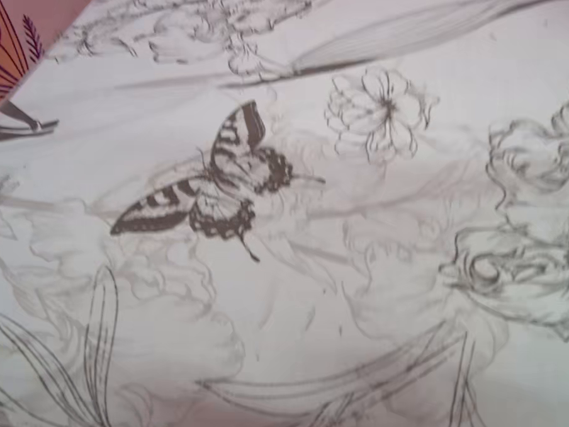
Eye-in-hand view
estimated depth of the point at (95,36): 10.9 inches
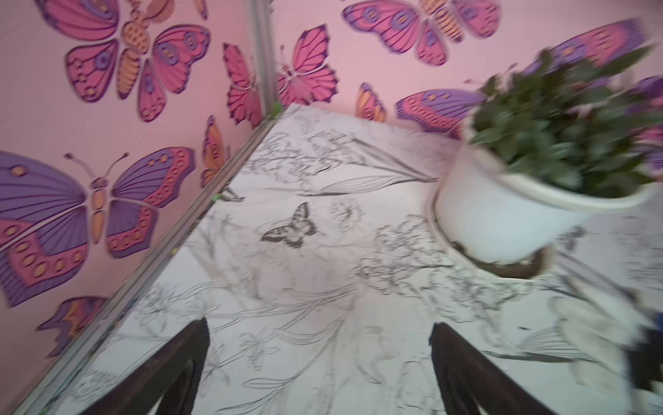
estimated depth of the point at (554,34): 13.7 inches
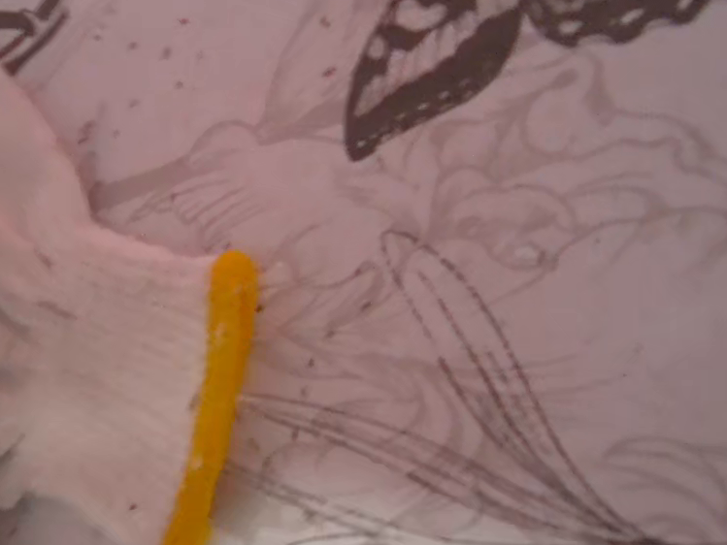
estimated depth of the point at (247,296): 5.1 inches
